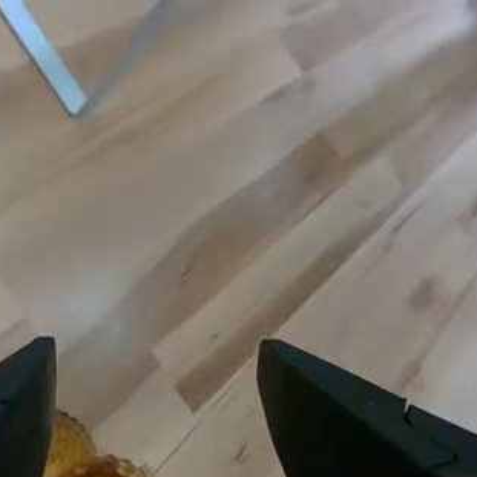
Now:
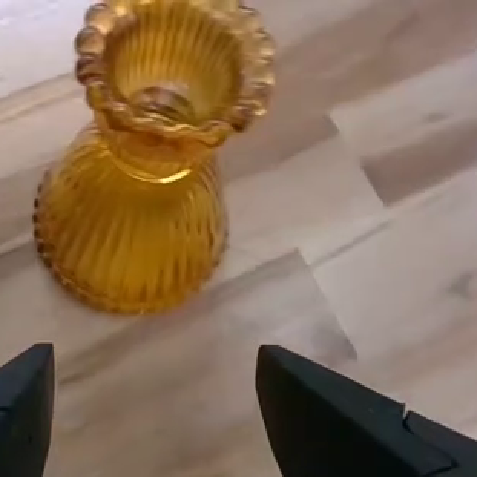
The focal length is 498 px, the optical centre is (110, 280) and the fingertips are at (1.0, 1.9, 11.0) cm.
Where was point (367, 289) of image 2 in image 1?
[190, 476]
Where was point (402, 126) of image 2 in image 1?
[198, 346]
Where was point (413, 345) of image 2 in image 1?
out of view
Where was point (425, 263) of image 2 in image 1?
[219, 446]
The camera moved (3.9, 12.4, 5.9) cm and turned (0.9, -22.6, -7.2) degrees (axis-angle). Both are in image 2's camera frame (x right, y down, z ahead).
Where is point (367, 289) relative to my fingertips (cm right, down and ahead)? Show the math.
Same point in image 1: (190, 476)
Lens distortion: small
Without the rotation = (190, 476) rotated by (-0.9, 22.6, 7.2) degrees = (386, 539)
Shift in y = 539 - 289 = 250 px
Pixels from centre = 539 - 280 = 259 px
Depth = (focal length * move down - pixels from centre * move ahead) / shift = (498 * 12.4 - 259 * 5.9) / 250 = (6175.2 - 1528.1) / 250 = 4647.1 / 250 = 18.6 cm
Right of the camera = (x - centre x) * depth / focal length = (367 - 110) * 18.6 / 498 = 9.6 cm
Down from the camera = (y - centre y) * depth / focal length = (289 - 280) * 18.6 / 498 = 0.3 cm
From the fingertips = (right, down, depth) - fingertips = (9.6, 0.3, 18.6) - (1.0, 1.9, 11.0) = (8.6, -1.6, 7.6) cm
Is that point where the fingertips would close? no
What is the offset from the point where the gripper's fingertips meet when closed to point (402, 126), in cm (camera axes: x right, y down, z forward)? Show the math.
Same point in image 1: (198, 346)
Lens distortion: small
Without the rotation = (198, 346) rotated by (-0.9, 22.6, 7.2) degrees = (417, 392)
Shift in y = 392 - 126 = 266 px
Pixels from centre = 392 - 280 = 112 px
Depth = (focal length * move down - pixels from centre * move ahead) / shift = (498 * 12.4 - 112 * 5.9) / 266 = (6175.2 - 660.8) / 266 = 5514.4 / 266 = 20.7 cm
Right of the camera = (x - centre x) * depth / focal length = (402 - 110) * 20.7 / 498 = 12.1 cm
Down from the camera = (y - centre y) * depth / focal length = (126 - 280) * 20.7 / 498 = -6.4 cm
From the fingertips = (right, down, depth) - fingertips = (12.1, -6.4, 20.7) - (1.0, 1.9, 11.0) = (11.1, -8.3, 9.7) cm
Is that point where the fingertips would close? no
